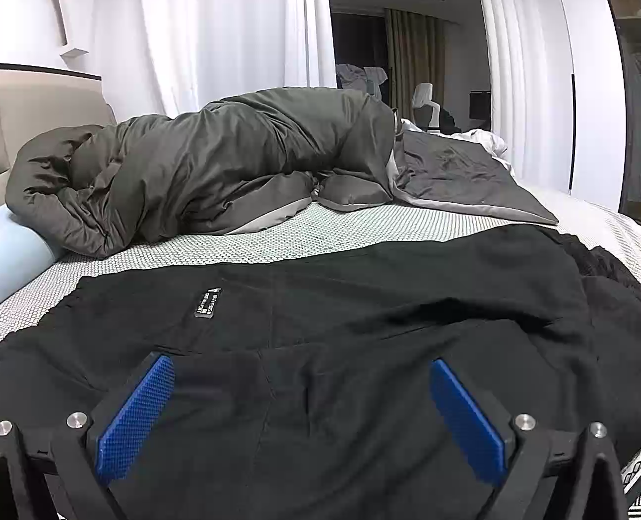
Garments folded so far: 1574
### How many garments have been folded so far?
1574 garments

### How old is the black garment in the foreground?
Can't tell from the photo

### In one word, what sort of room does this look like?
Bedroom

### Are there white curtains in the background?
Yes, there are

### Distance from camera to the bed at pixel (259,243): does it exceed 0.3 m? Answer yes or no.
yes

